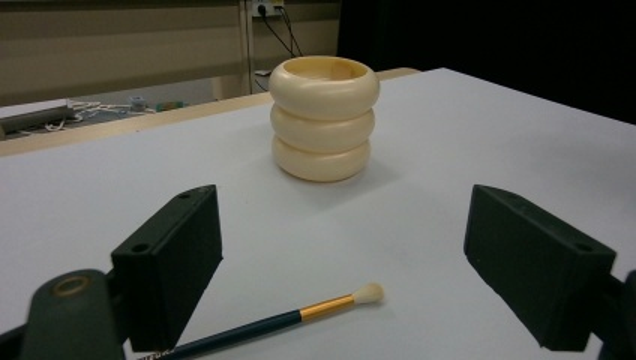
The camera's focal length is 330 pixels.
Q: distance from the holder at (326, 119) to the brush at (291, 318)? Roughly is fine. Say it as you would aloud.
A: sixteen centimetres
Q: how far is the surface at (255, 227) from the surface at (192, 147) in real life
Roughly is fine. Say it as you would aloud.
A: sixteen centimetres
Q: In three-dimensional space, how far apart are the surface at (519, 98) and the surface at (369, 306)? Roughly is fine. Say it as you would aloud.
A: fifty-three centimetres
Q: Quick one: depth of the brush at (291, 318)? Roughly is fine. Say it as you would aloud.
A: nineteen centimetres
